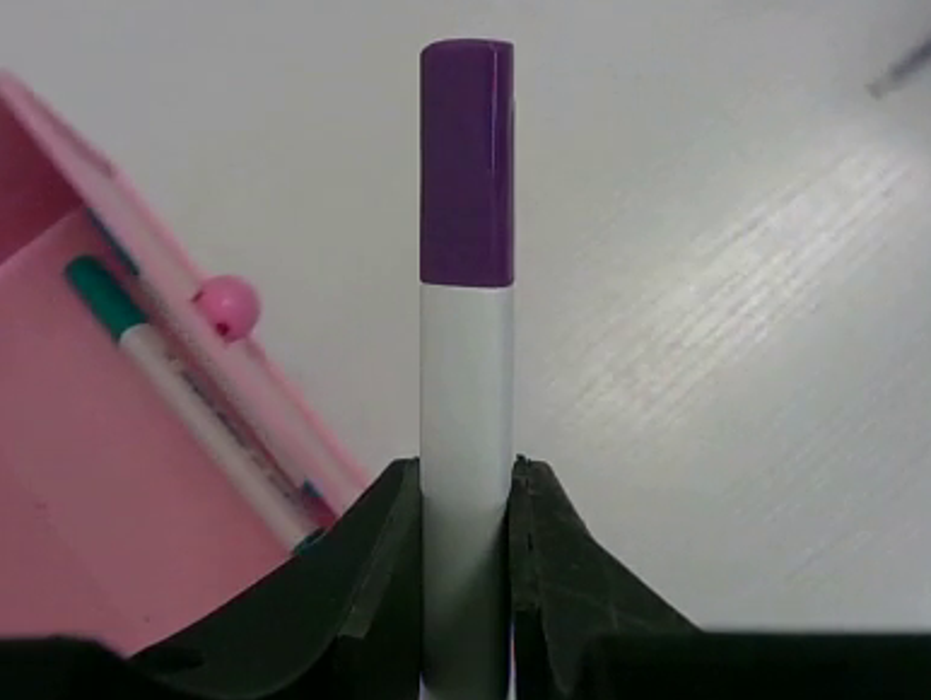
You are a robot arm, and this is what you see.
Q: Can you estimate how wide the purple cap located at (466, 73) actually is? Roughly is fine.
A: 11 millimetres
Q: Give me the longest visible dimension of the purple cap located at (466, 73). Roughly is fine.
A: 30 millimetres
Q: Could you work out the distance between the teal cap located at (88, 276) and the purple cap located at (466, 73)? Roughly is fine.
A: 223 millimetres
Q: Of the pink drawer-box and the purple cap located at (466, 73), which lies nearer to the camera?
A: the purple cap
